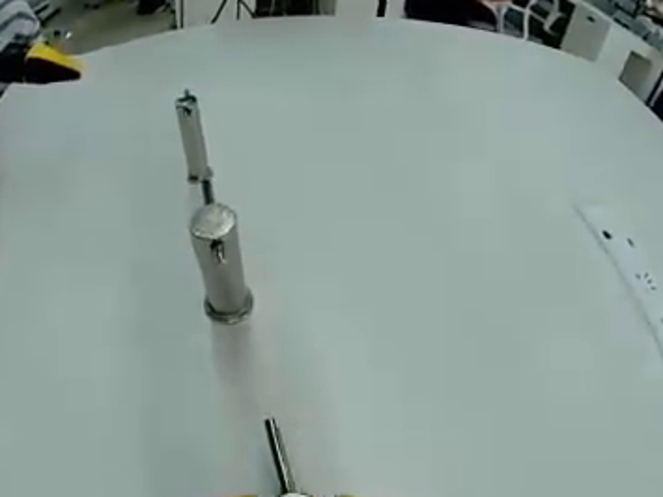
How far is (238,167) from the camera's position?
27.5 centimetres

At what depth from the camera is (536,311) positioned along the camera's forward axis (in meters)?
0.224

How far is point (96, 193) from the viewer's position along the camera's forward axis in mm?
250

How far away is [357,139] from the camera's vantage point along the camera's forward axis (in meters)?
0.311

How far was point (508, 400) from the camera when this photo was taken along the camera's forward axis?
0.604 ft

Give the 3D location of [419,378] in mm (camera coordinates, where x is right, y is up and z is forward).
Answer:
(45, -63, 187)

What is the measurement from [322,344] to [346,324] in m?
0.018

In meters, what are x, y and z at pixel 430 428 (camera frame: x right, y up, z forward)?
(0.050, -0.083, 0.171)

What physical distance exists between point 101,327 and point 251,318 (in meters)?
0.083

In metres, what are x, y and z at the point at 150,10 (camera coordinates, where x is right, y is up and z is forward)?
(-1.437, 2.185, 2.751)

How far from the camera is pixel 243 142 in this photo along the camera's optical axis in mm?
295

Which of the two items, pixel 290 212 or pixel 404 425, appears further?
pixel 290 212

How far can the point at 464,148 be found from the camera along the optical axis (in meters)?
0.326

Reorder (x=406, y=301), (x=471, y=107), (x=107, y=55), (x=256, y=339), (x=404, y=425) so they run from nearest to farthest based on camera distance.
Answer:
(x=404, y=425) < (x=256, y=339) < (x=406, y=301) < (x=471, y=107) < (x=107, y=55)

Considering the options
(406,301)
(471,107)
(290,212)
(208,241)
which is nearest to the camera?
(208,241)

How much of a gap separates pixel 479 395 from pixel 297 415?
9.4cm

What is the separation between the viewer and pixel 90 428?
0.484 feet

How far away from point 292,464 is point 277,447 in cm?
1.1

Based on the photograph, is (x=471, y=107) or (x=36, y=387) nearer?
(x=36, y=387)

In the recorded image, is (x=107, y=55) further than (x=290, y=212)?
Yes

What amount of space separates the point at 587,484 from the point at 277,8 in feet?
8.299

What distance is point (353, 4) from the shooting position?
182.3 centimetres

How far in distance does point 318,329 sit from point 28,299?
0.581 feet
